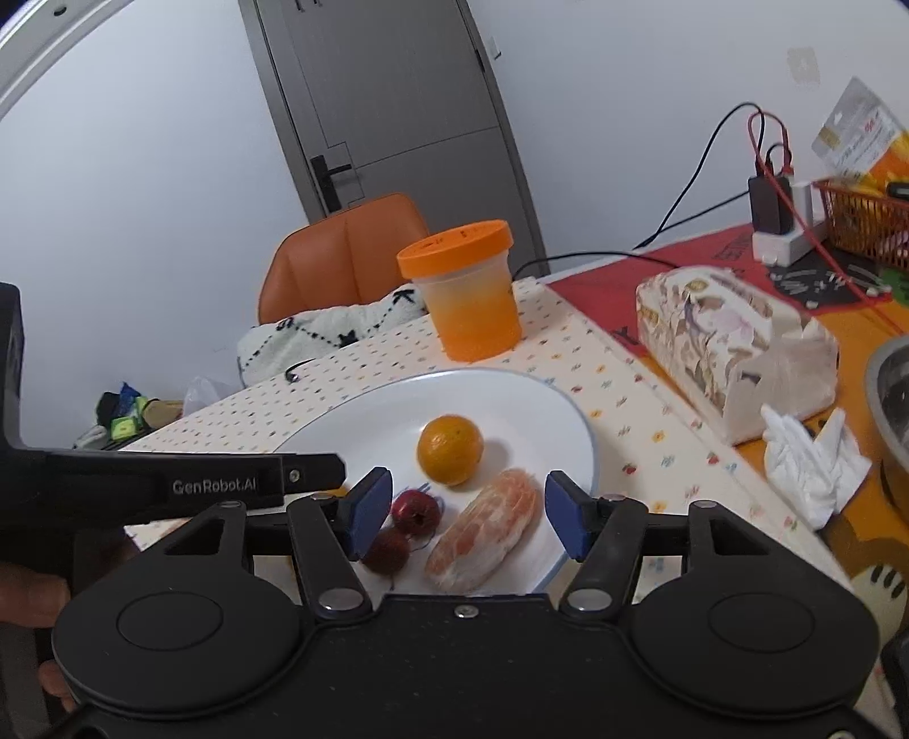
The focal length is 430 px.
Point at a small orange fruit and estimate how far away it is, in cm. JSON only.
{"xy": [449, 447], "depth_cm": 22.0}
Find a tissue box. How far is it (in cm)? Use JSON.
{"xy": [737, 347], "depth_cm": 18.2}
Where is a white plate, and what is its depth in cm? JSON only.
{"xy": [532, 427], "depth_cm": 23.2}
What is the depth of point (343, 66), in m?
1.303
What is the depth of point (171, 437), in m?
0.460
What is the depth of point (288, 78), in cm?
126.8
